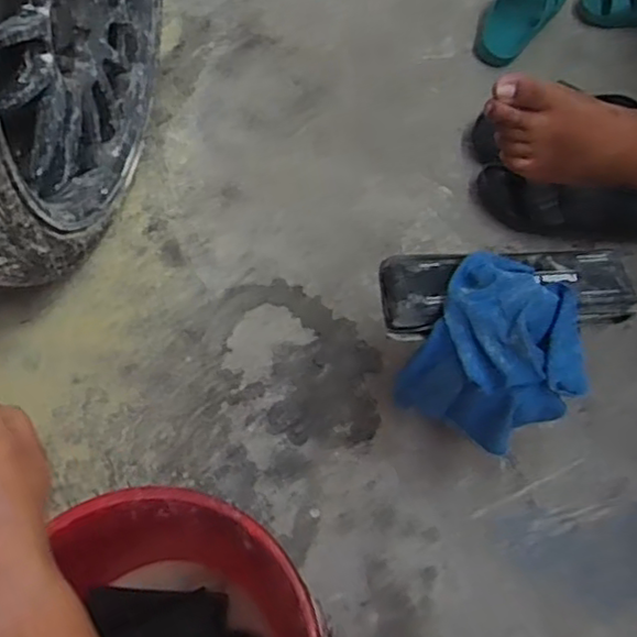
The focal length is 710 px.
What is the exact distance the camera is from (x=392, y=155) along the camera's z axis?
1.164 m

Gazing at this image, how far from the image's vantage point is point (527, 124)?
0.737 m

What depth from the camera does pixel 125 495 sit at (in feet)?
1.920

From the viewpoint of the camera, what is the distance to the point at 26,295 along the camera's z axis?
0.974 m

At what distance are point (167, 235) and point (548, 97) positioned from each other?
56.0cm

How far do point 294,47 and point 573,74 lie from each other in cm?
53.8

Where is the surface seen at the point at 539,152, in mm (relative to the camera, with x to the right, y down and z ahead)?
(232, -174, 747)

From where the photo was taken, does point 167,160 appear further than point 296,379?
Yes

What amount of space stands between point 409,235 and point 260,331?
275 millimetres

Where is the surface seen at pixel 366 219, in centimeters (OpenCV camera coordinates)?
(7.4, -15.1, 107.8)

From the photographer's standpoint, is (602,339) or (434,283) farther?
(602,339)

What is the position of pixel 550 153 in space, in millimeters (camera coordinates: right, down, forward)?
(245, -174, 751)

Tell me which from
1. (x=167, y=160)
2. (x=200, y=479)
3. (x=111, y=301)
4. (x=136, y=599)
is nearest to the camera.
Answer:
(x=136, y=599)

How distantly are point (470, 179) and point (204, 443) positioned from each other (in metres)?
0.576

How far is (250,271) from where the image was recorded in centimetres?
101.9

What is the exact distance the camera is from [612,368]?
994 millimetres

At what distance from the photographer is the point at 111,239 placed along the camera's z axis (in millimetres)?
1026

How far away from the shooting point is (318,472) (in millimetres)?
872

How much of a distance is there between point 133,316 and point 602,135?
0.617m

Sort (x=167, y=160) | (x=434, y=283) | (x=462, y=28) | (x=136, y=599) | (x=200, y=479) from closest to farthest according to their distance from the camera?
(x=136, y=599) < (x=434, y=283) < (x=200, y=479) < (x=167, y=160) < (x=462, y=28)

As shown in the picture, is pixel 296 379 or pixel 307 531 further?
pixel 296 379

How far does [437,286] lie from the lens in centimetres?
76.8

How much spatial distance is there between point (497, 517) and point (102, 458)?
48.3cm
